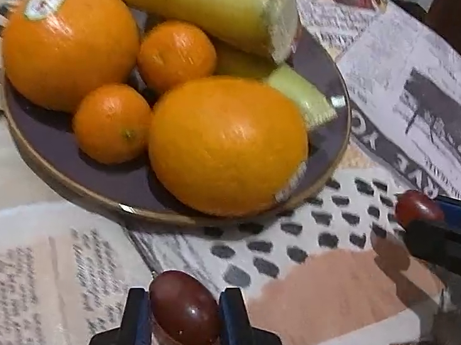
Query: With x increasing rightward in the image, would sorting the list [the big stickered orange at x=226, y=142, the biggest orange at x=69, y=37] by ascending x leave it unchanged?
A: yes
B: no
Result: B
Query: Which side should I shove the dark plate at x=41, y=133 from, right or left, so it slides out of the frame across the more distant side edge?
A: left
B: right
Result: A
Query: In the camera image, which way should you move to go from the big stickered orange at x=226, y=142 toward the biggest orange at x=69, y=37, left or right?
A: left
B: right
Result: A
